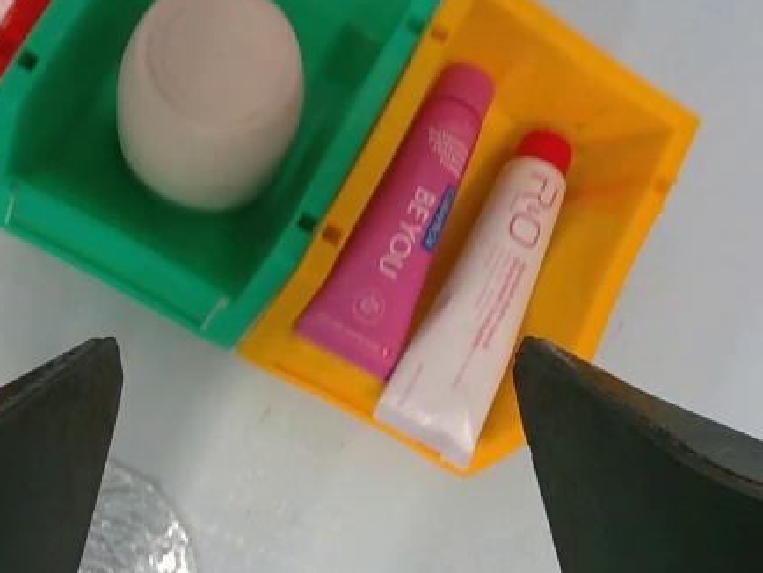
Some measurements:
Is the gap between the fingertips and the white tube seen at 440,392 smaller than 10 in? Yes
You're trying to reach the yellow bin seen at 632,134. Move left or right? Hmm, right.
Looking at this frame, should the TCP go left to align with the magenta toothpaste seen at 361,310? No
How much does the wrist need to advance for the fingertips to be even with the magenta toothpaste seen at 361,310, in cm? Close to 8.7 cm.
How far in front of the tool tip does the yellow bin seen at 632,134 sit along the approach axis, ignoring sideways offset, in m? Still 0.156 m.
